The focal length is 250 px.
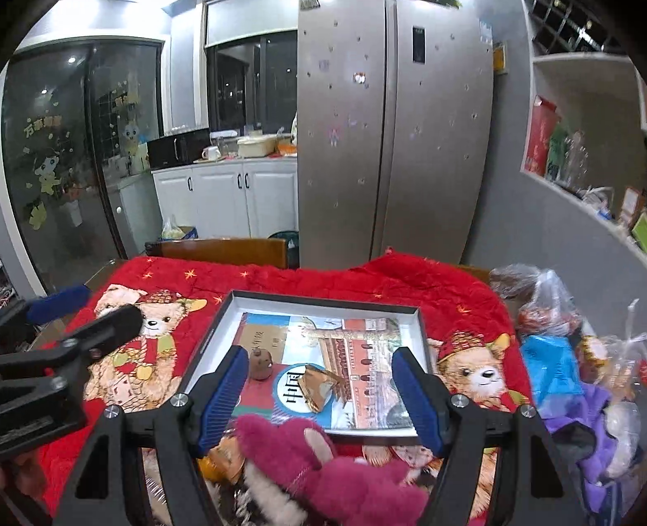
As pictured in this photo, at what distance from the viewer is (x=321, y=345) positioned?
0.356 metres

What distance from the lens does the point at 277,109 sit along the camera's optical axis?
5.789ft

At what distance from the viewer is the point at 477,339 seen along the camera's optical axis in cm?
34.3

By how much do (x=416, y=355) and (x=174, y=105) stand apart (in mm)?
2529

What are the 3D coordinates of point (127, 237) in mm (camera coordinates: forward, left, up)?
(1640, 1621, 242)

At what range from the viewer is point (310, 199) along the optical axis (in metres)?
1.229

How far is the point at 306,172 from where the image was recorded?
3.790 feet

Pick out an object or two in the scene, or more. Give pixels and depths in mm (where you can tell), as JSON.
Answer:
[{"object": "gold wrapped packet", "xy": [320, 386], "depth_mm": 268}, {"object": "pink plush toy", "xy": [323, 458], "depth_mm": 185}, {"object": "shallow dark-rimmed box", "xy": [323, 304], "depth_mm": 398}, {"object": "textbook", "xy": [357, 346], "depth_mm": 355}, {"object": "blue bag", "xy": [551, 366]}]

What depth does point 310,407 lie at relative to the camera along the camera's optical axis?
269 mm

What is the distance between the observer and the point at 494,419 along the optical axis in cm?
6.0

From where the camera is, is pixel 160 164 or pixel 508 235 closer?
pixel 508 235

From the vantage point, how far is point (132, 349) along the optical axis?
32.1 cm

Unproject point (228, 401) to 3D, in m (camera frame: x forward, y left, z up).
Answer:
(0.083, 0.037, -0.053)

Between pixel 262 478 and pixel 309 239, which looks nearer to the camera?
pixel 262 478

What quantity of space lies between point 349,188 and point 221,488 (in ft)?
3.879

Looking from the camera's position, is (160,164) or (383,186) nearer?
(383,186)

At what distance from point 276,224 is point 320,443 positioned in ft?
5.545

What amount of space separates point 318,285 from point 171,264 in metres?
0.361
